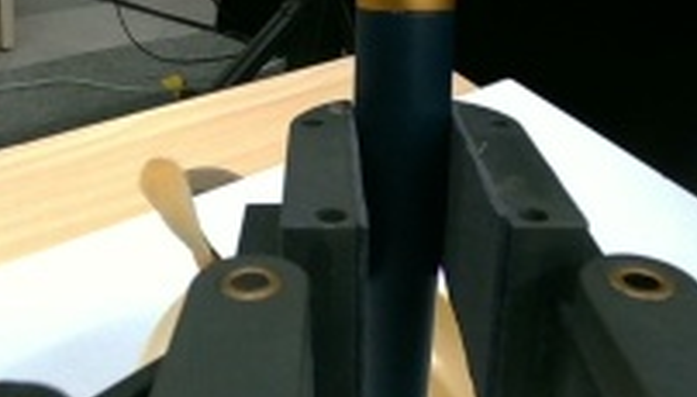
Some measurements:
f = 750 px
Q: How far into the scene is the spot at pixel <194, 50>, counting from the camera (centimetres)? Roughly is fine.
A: Its depth is about 173 centimetres.
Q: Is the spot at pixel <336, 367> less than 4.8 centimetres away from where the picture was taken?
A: No.
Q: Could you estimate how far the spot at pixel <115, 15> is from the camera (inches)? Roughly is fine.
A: About 71 inches from the camera.
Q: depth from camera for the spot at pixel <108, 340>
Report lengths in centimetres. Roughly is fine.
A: Depth: 30 centimetres.
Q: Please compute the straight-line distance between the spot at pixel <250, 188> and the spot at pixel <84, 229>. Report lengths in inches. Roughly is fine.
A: 3 inches or so.
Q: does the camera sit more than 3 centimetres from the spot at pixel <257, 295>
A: Yes.
